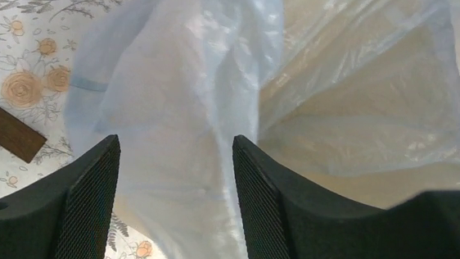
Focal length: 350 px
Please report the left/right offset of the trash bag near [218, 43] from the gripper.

right by 0.019 metres

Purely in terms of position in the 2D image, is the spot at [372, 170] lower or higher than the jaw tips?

lower

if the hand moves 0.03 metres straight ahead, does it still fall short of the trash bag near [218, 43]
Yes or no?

yes

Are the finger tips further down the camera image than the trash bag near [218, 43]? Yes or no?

yes

